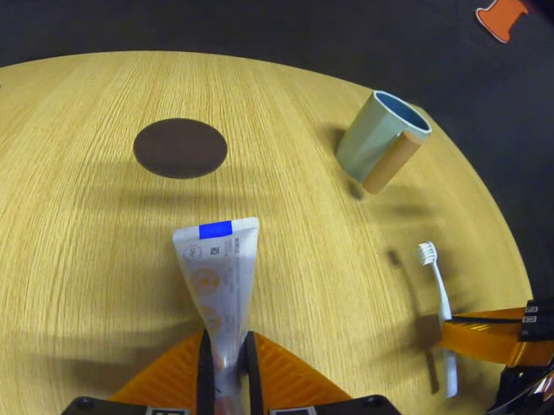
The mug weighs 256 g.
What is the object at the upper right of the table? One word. Mug
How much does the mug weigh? 256 g
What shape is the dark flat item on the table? It is round.
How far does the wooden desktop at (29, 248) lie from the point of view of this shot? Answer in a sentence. That's 140 mm.
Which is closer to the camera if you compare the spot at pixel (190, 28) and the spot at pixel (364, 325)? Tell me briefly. The spot at pixel (364, 325), I think.
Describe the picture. Orange and black grippers hold a white tube and a toothbrush over a round wooden table with a mug and a dark disc on it.
